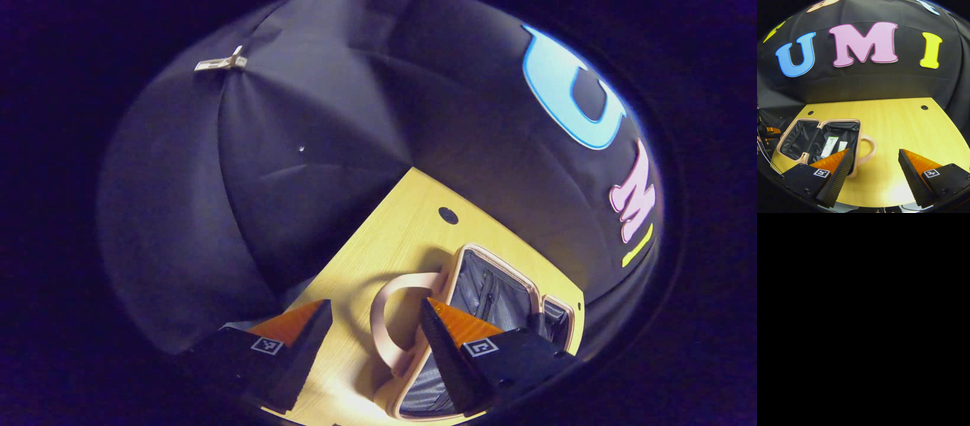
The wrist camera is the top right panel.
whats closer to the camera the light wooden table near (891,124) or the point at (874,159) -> Should be the point at (874,159).
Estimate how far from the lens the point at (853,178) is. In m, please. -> Approximately 0.267 m.
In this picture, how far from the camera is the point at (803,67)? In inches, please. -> It's roughly 18.1 in from the lens.
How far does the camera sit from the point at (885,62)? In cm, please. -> I'd estimate 47.2 cm.
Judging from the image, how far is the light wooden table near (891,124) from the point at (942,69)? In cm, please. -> Approximately 59.4 cm.
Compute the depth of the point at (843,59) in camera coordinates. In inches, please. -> The camera is 18.0 in from the point at (843,59).
